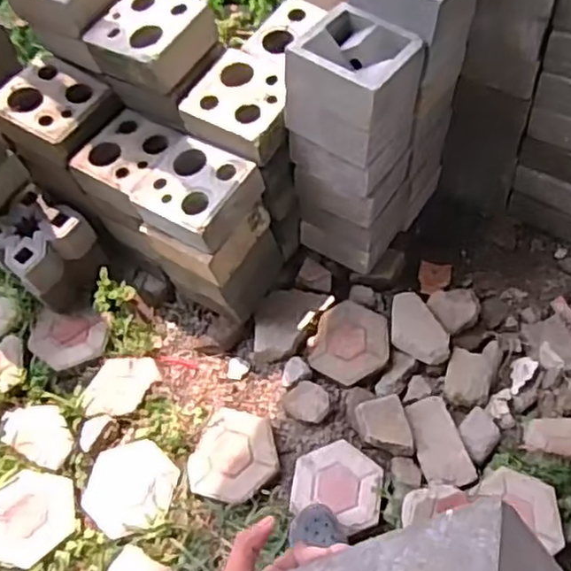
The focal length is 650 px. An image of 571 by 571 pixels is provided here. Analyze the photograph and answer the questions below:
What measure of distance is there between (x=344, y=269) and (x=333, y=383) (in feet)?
1.019

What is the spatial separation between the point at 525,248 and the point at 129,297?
40.75 inches

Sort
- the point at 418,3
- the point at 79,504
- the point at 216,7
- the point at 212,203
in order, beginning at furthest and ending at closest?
the point at 216,7 > the point at 79,504 > the point at 212,203 > the point at 418,3

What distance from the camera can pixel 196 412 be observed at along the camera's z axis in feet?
5.126

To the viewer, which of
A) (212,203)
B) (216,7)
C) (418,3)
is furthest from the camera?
(216,7)

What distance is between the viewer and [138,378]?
5.273 ft

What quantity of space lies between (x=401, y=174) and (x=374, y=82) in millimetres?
380

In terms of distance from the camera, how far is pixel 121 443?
153.3 centimetres

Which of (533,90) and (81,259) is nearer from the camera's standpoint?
(533,90)

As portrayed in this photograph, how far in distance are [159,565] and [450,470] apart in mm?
652

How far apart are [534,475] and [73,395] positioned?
109.0 centimetres

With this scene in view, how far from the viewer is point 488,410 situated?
1.494 m

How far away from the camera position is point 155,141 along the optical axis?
146.4 centimetres

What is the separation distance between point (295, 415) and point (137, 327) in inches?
18.50

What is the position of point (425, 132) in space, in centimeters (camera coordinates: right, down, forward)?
(32.4, -35.3, 149.1)

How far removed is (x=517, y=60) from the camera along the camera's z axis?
1.362m

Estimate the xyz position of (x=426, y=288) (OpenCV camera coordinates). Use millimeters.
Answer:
(358, 7, 1632)

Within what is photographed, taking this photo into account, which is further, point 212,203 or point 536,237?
point 536,237

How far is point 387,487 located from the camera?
141.6cm

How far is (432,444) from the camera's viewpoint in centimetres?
146.1

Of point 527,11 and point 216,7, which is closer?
point 527,11

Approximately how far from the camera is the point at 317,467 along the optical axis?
4.746 ft

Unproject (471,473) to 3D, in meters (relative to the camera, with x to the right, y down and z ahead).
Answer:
(0.411, 0.416, 1.405)
